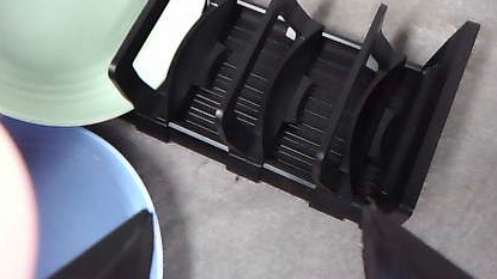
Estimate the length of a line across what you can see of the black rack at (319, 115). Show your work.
Actual span ≈ 18.0 cm
Edge pixels: (135, 22), (440, 132)
Span in pixels = √((440 − 135)² + (132 − 22)²) = 324 px
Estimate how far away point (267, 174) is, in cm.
34.1
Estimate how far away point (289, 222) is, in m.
0.343
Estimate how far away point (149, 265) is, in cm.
11.8
